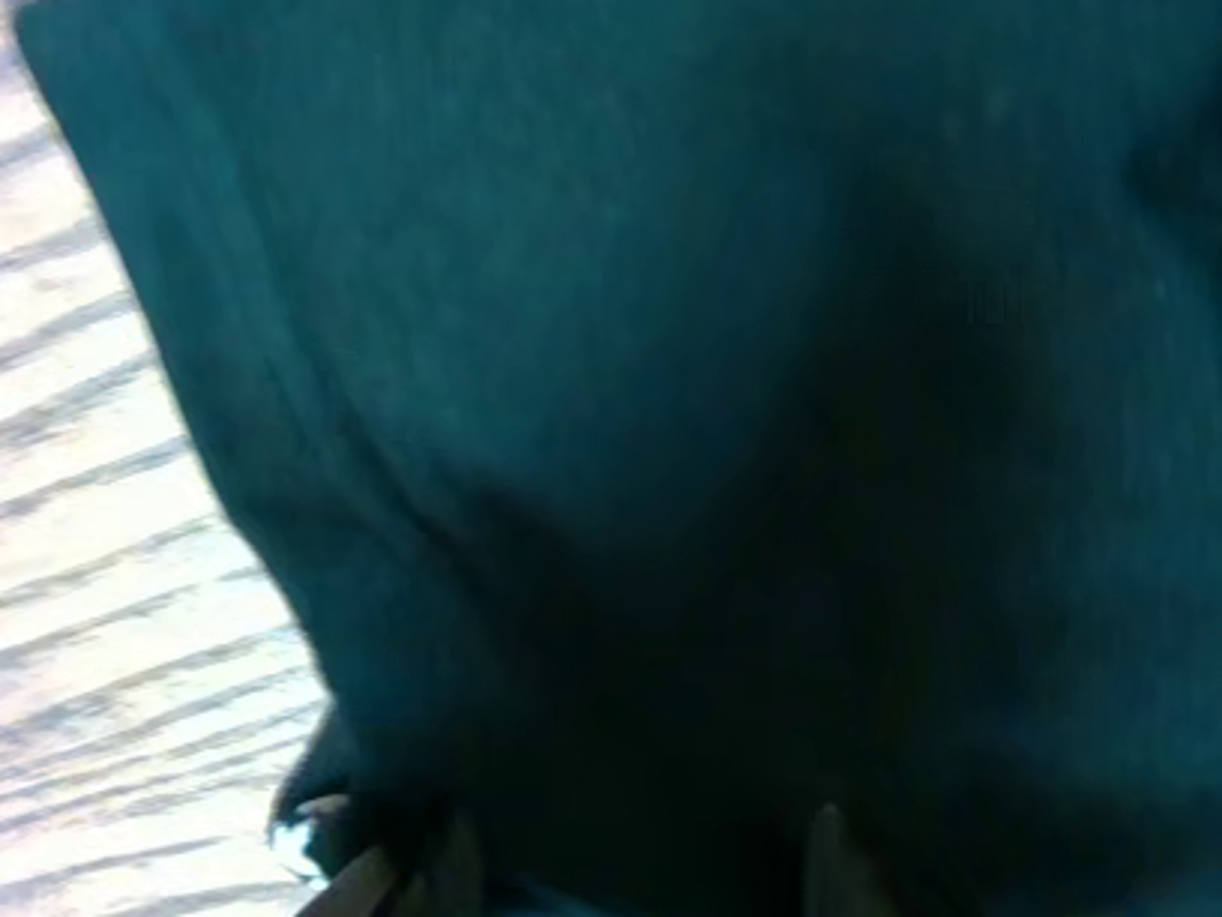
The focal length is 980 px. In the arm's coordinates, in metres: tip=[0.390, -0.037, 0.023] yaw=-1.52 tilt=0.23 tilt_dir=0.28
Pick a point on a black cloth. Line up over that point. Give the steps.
Black cloth: pixel (882, 361)
Spot straight below the gripper: (650, 726)
Error right in the image ≈ 0.026 m
Error up in the image ≈ 0.046 m
Image right, in the arm's axes = (cos(yaw), sin(yaw)) = (cos(-1.52), sin(-1.52)) = (0.051, -0.999)
Image up, in the arm's axes = (-sin(yaw), cos(yaw)) = (0.999, 0.051)
Move = error right × image right + error up × image up = 0.026 × (0.051, -0.999) + 0.046 × (0.999, 0.051) = (0.047, -0.024) m
New position = tip + move = (0.390, -0.037) + (0.047, -0.024) = (0.437, -0.061) m
Distance to move = √(0.047² + (-0.024)²) = 0.053 m
Lined up to begin with (within 0.02 m)? 0.053 ≥ 0.02, so no
